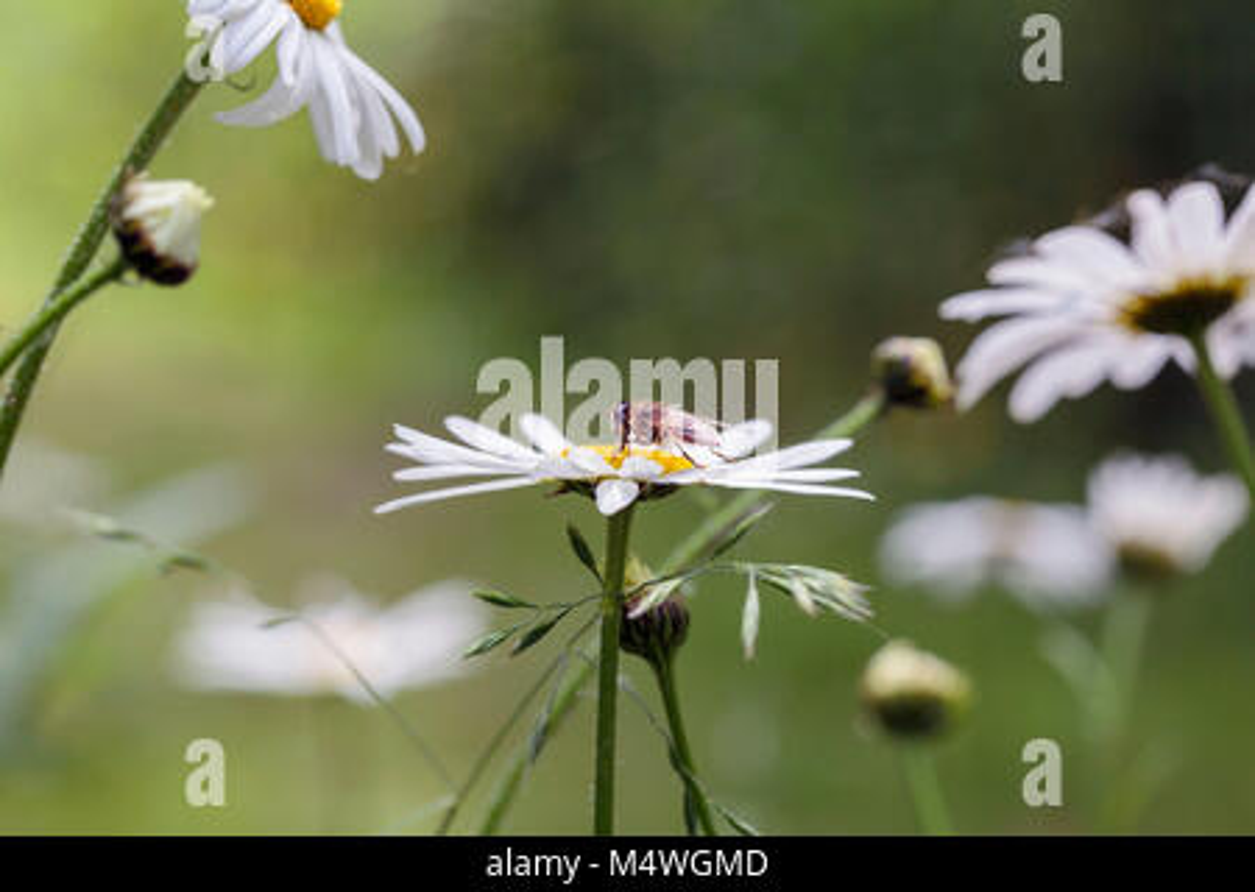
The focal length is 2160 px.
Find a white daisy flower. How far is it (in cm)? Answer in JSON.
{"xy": [606, 466], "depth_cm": 14.1}
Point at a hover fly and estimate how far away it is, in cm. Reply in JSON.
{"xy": [684, 430], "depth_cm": 15.2}
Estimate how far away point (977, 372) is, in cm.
18.7
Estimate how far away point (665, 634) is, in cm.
14.6
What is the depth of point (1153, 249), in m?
0.17
